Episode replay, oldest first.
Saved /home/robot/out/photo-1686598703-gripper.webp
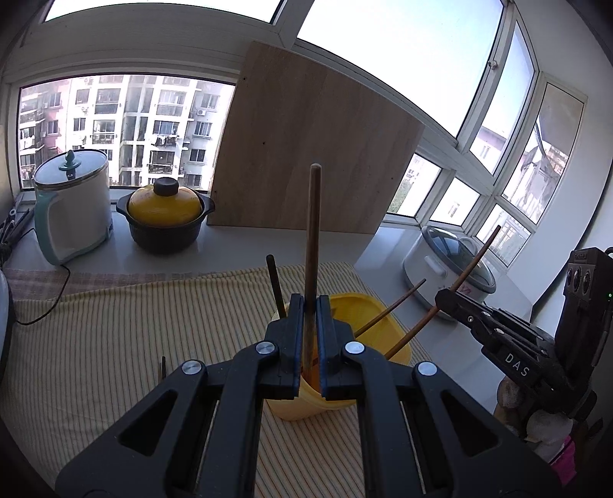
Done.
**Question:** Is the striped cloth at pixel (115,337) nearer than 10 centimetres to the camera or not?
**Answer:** No

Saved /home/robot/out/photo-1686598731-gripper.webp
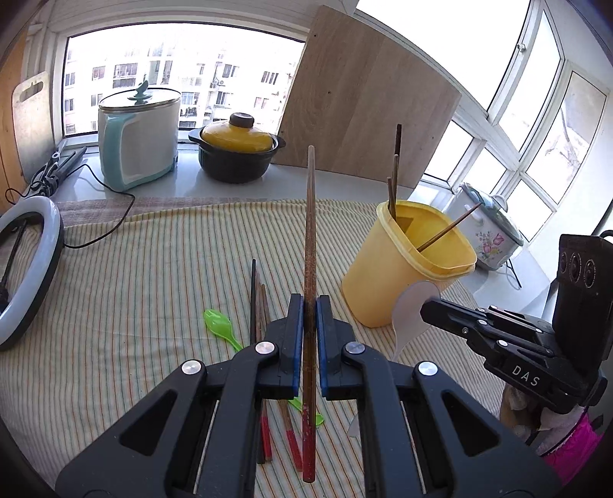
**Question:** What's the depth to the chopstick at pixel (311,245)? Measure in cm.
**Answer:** 14.1 centimetres

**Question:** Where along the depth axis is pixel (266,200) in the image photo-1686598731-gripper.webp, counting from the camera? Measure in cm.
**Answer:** 43.4 centimetres

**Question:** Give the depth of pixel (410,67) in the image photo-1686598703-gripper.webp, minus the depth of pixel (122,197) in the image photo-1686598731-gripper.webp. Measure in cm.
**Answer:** 25.5 centimetres

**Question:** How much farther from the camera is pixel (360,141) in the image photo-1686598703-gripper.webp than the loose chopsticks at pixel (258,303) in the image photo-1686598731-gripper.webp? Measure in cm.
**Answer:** 28.4 centimetres

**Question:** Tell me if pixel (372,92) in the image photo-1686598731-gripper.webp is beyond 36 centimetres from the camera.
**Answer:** Yes

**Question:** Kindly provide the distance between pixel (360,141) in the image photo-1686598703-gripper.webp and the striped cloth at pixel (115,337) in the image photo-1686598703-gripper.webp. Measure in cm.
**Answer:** 65.1 centimetres

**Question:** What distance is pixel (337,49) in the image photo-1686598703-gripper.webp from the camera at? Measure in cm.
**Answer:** 45.3 centimetres

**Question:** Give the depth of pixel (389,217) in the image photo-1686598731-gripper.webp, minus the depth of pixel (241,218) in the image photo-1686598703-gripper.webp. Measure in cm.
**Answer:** -30.4 centimetres

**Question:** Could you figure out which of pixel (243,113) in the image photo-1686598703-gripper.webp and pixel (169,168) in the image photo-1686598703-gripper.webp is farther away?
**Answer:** Pixel (169,168) in the image photo-1686598703-gripper.webp

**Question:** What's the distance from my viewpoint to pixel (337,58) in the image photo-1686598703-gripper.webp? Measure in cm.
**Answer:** 45.0 centimetres

